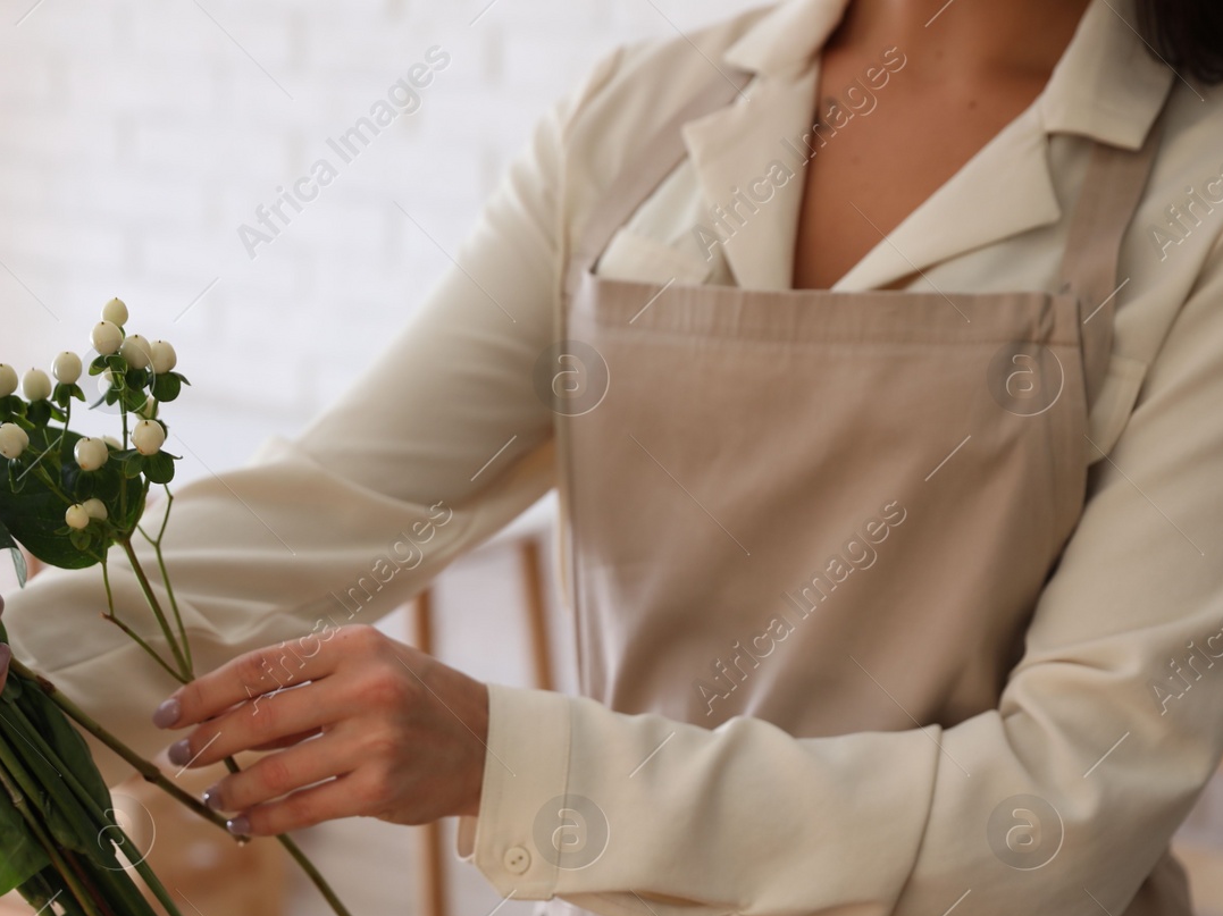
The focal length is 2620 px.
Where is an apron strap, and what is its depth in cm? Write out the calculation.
Location: (1106, 242)
Edge pixels: (1091, 398), (1161, 115)
Size in pixels = √((1161 - 1091)² + (398 - 115)²) = 292 px
Physical size ≈ 13.4 cm
Distance = focal length × physical size / size in pixels = 2620 × 13.4 / 292 = 120.2 cm
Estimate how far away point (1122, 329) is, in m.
1.190
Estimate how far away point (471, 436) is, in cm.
131.1
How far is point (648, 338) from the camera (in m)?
1.256
